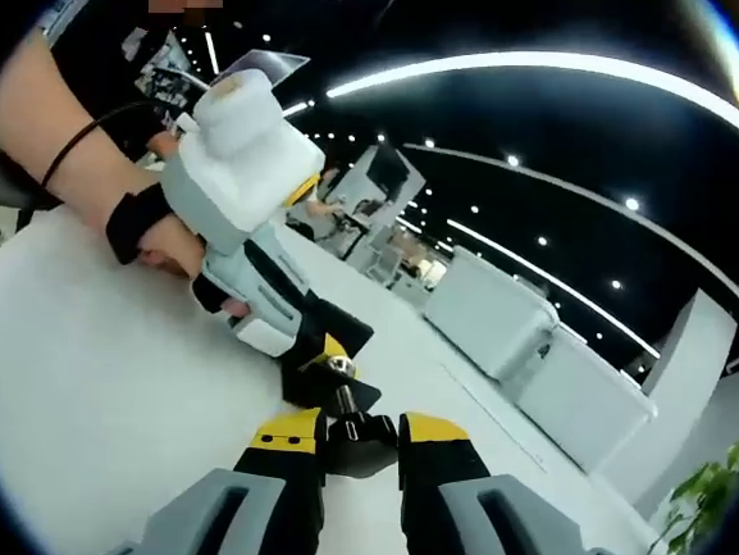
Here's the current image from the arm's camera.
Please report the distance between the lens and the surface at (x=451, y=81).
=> Approximately 2515 mm
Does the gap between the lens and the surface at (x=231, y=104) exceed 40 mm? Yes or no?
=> Yes
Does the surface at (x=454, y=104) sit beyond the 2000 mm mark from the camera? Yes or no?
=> Yes
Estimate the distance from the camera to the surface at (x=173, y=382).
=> Approximately 96 mm
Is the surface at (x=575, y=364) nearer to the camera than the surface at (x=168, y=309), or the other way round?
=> The surface at (x=168, y=309)
